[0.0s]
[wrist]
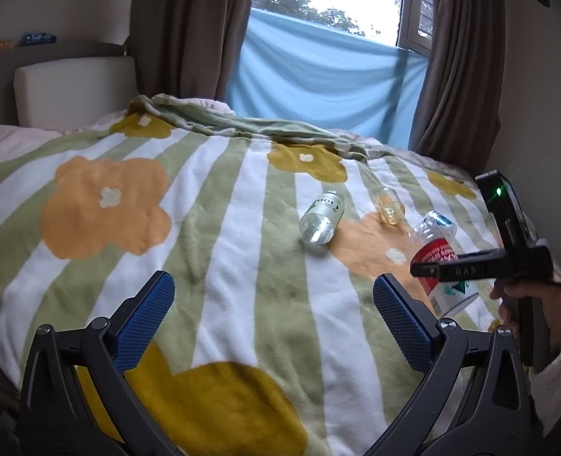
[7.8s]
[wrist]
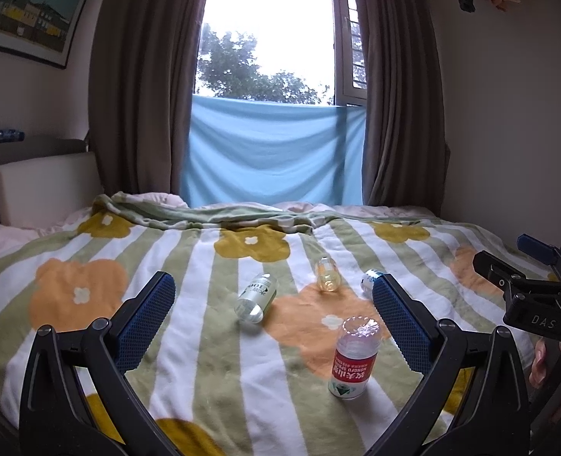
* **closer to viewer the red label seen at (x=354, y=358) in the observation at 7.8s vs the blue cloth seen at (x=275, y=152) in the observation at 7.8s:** red label
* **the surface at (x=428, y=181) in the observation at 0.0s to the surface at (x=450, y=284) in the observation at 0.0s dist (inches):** 23.3
